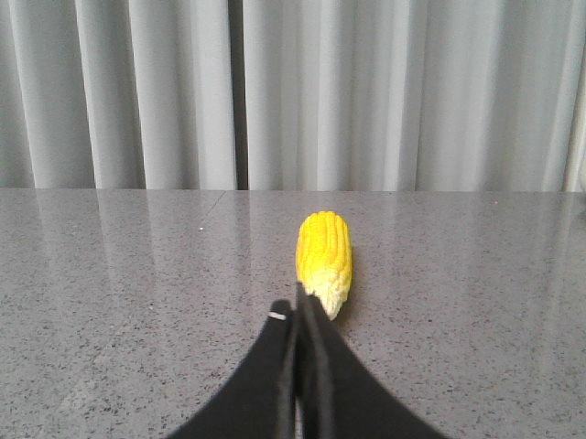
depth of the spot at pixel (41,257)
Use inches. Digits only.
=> 18.6
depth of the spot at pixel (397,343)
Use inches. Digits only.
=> 12.6
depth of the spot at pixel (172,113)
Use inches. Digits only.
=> 29.7
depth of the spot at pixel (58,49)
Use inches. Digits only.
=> 28.5
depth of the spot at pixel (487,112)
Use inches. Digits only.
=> 27.3
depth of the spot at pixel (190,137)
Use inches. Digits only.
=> 30.5
